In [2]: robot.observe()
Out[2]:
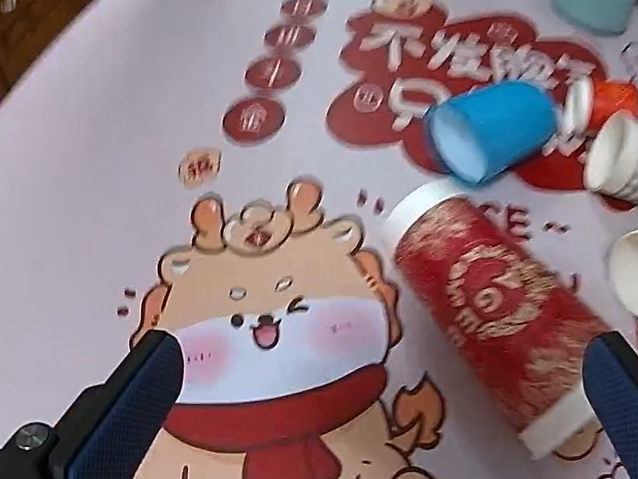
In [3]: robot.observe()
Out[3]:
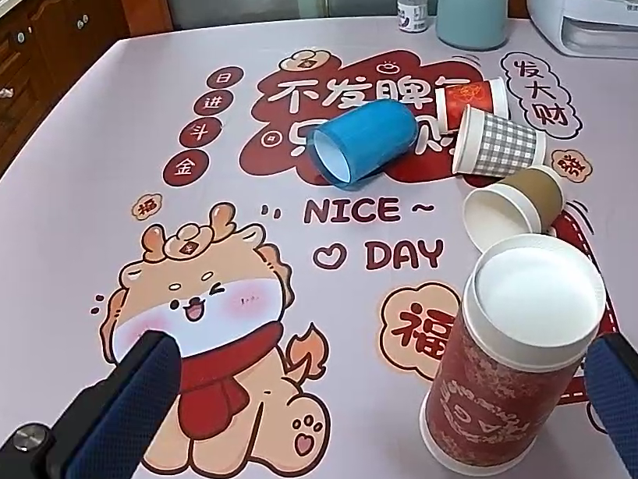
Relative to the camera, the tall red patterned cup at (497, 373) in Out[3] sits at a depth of eight inches.
